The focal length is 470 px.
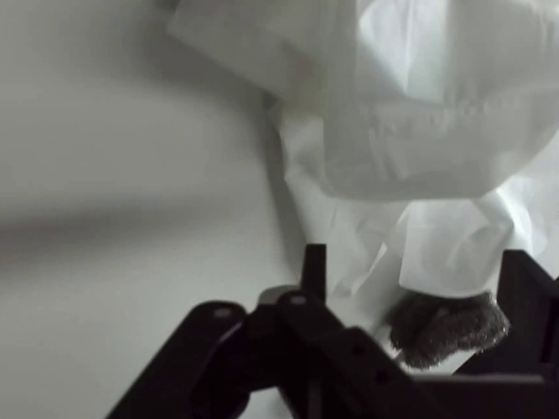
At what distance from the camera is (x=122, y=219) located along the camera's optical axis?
232 millimetres

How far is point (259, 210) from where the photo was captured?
0.864 ft

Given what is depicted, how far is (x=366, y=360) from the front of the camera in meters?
0.09

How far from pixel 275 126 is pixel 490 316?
0.27 metres

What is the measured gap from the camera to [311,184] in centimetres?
23.0

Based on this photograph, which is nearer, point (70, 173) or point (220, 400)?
point (220, 400)

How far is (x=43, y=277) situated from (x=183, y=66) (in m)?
0.12

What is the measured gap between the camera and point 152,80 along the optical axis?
0.650ft

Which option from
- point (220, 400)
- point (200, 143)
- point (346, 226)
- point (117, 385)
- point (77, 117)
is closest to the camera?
point (220, 400)

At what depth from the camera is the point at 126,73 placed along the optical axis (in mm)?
193

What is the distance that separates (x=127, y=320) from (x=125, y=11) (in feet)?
0.54

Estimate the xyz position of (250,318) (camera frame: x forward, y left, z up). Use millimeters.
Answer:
(121, 7, -28)

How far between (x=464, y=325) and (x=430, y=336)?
0.03 meters

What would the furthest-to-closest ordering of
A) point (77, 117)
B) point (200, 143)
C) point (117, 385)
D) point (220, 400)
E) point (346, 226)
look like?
point (117, 385)
point (346, 226)
point (200, 143)
point (77, 117)
point (220, 400)

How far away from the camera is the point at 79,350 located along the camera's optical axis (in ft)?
0.89

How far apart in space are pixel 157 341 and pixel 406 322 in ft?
0.71

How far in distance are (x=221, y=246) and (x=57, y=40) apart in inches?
5.08

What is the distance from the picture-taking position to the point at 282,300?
4.83 inches

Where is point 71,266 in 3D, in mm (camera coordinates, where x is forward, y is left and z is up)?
(236, 98, -27)

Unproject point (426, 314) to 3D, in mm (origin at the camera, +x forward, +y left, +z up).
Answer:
(400, -128, -92)

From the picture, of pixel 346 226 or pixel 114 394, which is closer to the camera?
pixel 346 226

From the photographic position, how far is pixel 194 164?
0.753ft

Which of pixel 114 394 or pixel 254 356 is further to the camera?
pixel 114 394
